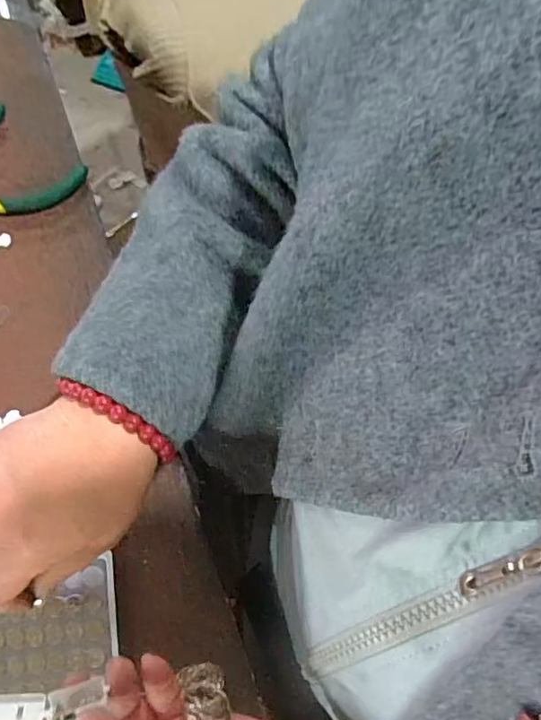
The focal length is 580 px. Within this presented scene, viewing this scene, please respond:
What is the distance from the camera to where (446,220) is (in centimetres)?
20.4

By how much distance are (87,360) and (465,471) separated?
0.585 ft

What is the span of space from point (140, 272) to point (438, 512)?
19.1 centimetres

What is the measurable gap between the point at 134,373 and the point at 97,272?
175 millimetres

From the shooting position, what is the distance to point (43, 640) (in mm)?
302

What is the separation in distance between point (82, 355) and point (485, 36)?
0.188 meters

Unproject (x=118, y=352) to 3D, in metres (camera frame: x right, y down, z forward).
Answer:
(-0.071, 0.001, 0.276)

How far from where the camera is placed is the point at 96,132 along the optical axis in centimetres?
152.8

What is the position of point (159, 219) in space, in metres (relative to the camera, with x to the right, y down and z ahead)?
(-0.056, -0.061, 0.310)

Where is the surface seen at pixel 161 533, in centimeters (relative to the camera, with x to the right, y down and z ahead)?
(-6.9, 11.0, 34.3)

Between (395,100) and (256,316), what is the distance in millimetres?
95

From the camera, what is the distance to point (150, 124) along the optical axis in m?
0.994

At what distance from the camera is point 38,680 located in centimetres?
29.0

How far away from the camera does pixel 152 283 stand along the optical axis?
0.296 m

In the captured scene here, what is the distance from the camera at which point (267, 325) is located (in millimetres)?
263

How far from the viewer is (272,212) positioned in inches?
12.59

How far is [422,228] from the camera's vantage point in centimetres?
21.0

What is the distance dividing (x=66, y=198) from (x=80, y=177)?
0.060 feet
